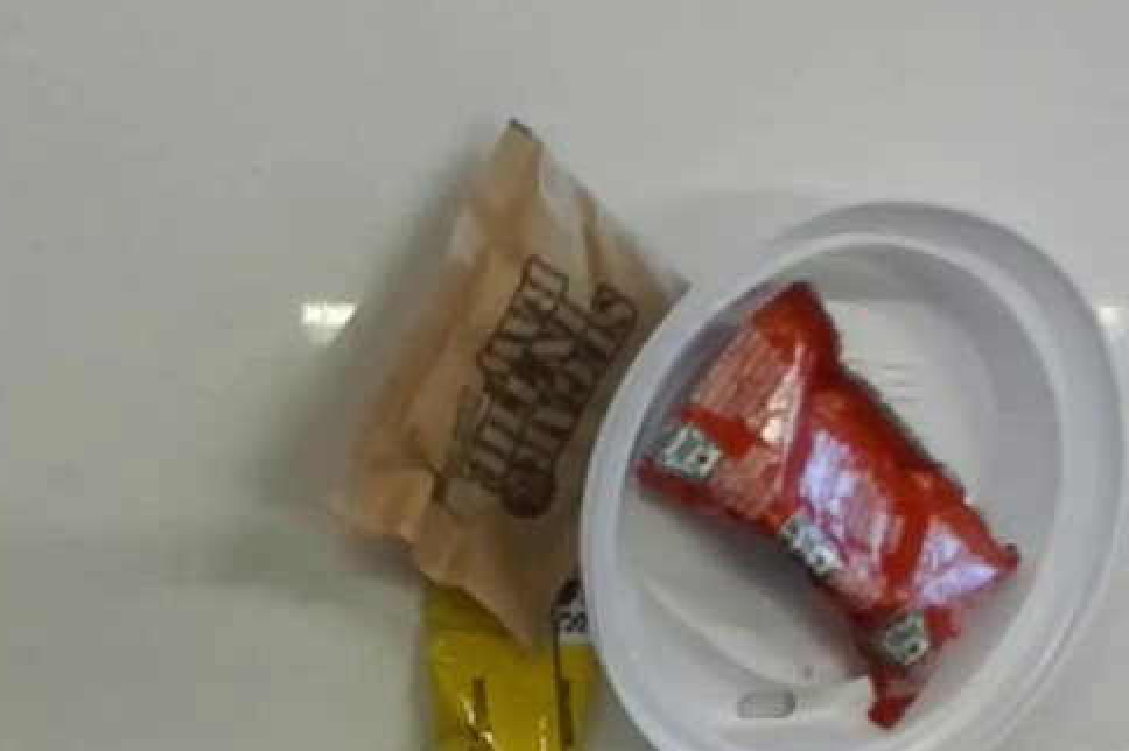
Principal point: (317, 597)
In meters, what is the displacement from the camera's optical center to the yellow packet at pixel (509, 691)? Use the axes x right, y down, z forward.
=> (0.027, 0.013, 0.248)
